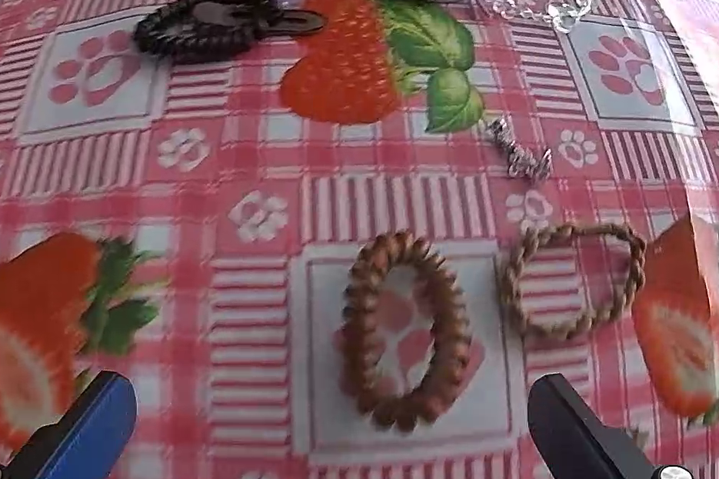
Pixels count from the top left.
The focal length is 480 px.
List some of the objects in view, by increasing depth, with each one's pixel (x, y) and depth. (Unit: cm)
- brown braided bracelet: [444, 380], 12.5 cm
- brown braided bracelet: [531, 240], 15.4 cm
- silver hair clip: [522, 162], 16.9 cm

